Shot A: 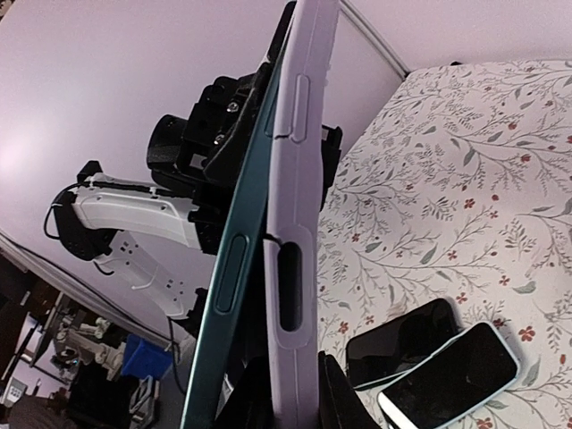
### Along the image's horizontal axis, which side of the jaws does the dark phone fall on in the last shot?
Right

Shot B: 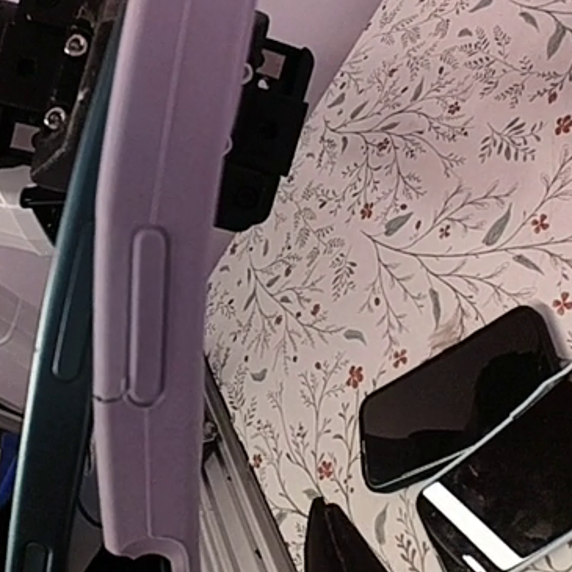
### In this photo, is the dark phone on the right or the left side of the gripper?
Right

